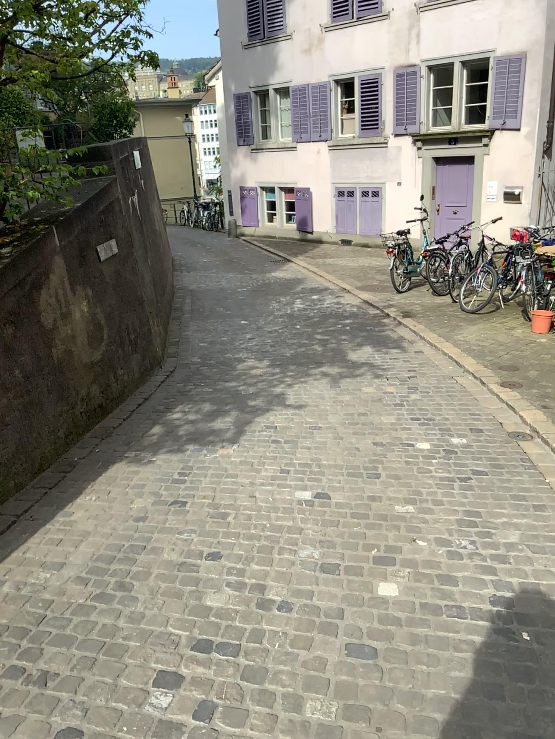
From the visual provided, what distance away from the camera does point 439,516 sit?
10.4 feet

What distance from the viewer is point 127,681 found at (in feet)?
6.64

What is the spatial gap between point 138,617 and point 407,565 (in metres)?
1.17

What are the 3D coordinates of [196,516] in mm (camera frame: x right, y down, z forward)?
(-410, 800, 3168)

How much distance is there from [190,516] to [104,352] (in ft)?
6.92

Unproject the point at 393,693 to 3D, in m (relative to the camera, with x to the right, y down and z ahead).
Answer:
(0.38, 1.07, 2.00)

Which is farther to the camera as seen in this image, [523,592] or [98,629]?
[523,592]

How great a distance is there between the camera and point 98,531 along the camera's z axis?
3.02m

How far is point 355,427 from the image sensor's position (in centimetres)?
447

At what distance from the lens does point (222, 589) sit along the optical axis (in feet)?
8.36

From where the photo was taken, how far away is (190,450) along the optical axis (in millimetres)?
4066

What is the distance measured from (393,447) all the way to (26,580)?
7.85ft

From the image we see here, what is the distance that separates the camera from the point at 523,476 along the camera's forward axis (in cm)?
367

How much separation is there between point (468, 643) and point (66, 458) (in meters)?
2.66

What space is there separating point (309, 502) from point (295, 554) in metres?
0.54

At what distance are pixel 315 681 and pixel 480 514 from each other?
1502 millimetres

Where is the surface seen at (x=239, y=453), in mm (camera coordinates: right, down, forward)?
(-237, 600, 4020)

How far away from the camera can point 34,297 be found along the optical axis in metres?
3.80

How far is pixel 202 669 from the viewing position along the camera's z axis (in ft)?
6.84
